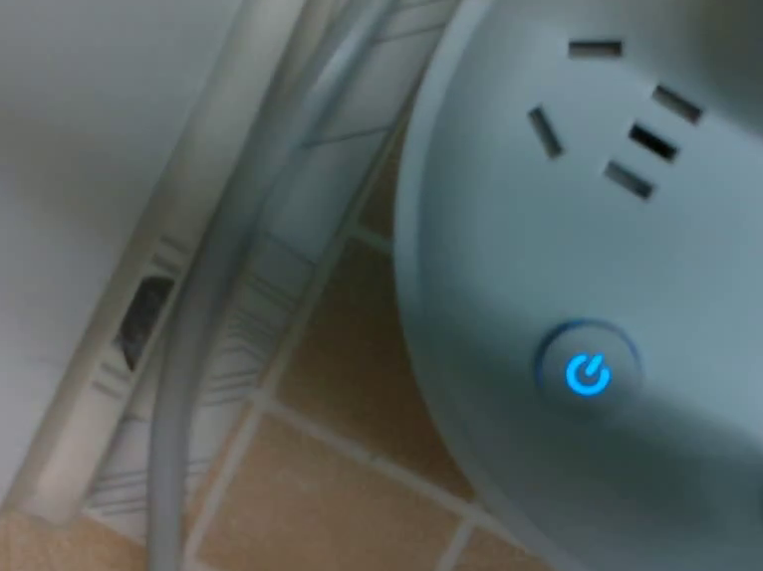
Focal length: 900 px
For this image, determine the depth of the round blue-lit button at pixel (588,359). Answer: 13.9 centimeters
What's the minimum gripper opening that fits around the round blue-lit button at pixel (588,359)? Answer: 1.6 centimeters
